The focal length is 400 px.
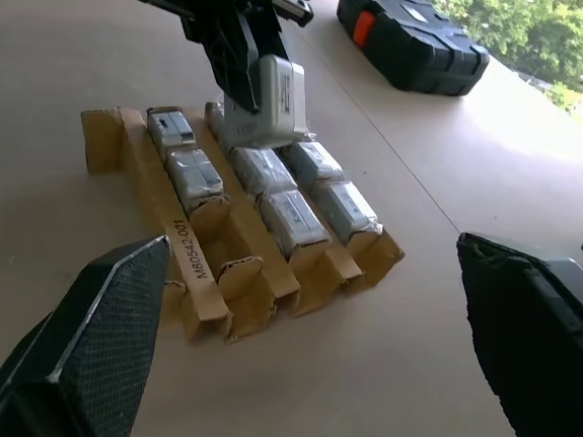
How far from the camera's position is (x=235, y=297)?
236 millimetres

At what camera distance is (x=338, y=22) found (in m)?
0.653

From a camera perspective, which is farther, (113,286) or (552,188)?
(552,188)

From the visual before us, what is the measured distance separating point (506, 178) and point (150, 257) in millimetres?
446

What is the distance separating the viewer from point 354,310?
26.6 cm

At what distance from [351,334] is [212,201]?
120 mm

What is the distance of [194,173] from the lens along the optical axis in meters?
0.248

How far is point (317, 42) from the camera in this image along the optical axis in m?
0.580

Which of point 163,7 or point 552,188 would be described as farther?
point 552,188

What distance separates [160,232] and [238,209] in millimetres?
50

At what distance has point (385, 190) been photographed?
371mm

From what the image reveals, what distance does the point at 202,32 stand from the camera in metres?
0.226

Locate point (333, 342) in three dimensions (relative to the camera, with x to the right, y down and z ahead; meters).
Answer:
(0.025, 0.075, 0.245)

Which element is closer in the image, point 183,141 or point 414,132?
point 183,141

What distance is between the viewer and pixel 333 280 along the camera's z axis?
24.9cm

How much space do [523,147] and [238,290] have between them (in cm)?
45.0

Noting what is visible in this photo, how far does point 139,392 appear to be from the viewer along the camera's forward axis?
0.078 m

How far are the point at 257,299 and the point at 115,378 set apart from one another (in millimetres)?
168

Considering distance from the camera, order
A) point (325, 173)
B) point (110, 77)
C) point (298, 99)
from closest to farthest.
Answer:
point (298, 99) < point (325, 173) < point (110, 77)

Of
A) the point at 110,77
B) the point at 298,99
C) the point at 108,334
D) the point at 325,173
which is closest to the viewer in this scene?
the point at 108,334

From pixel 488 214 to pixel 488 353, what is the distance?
33.4 cm

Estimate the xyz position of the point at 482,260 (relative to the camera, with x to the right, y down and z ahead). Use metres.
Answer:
(0.042, 0.009, 0.089)

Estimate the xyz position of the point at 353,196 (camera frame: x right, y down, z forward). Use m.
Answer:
(0.042, -0.015, 0.275)
